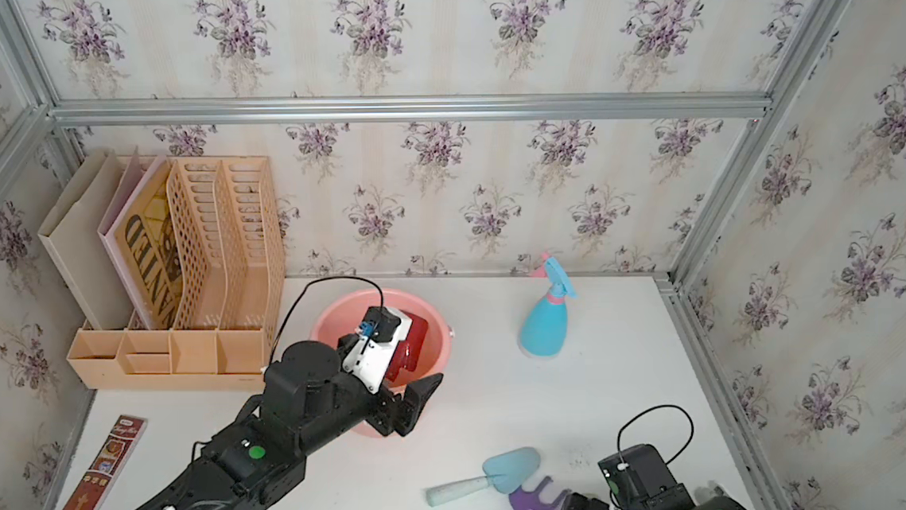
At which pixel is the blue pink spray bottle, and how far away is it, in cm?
(544, 334), 110.0 cm
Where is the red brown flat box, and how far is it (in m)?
(117, 446), 0.958 m
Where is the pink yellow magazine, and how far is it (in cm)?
(139, 231), 94.4 cm
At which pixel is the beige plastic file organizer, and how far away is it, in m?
(232, 202), 1.106 m
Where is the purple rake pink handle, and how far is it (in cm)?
(523, 504), 91.0 cm
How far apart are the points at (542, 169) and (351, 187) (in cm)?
36.4
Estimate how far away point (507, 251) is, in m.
1.230
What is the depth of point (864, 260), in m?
0.845
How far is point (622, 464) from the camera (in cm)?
62.7
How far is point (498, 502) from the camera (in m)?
0.917
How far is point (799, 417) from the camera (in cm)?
96.2
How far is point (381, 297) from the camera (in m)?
0.610
